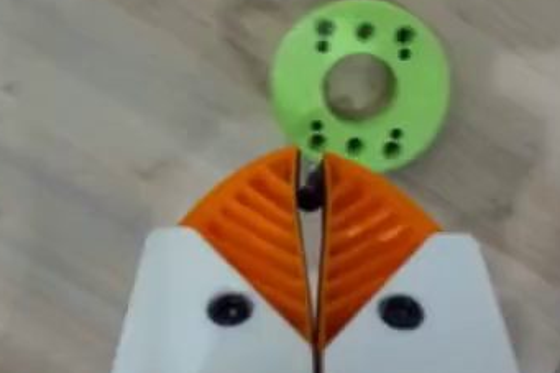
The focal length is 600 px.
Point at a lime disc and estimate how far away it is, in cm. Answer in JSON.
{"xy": [358, 81], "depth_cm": 31.5}
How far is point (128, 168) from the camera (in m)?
0.34
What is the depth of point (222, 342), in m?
0.11
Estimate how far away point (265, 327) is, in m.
0.11
